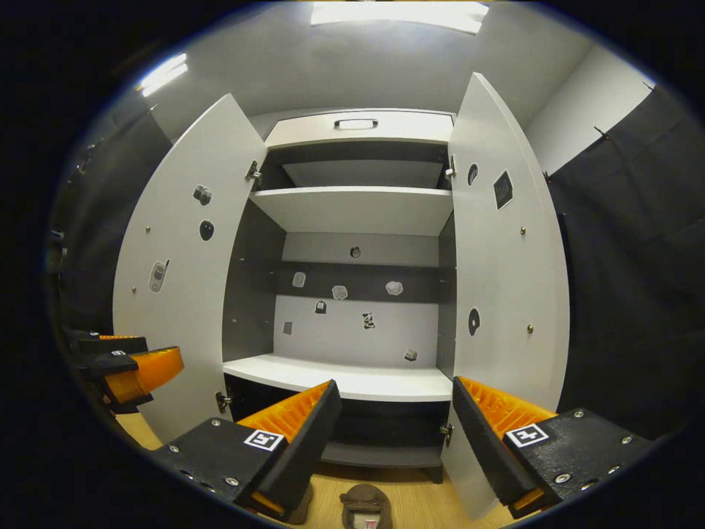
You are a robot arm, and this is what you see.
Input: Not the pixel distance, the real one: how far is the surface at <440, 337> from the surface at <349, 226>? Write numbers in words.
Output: eighteen inches
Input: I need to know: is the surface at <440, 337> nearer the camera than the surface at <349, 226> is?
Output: yes
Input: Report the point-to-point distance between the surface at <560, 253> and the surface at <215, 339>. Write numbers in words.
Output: twenty-two inches
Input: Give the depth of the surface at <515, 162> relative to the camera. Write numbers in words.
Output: seven inches
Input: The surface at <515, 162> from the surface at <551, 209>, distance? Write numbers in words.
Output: three inches
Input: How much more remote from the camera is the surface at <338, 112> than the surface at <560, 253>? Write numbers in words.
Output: seventeen inches
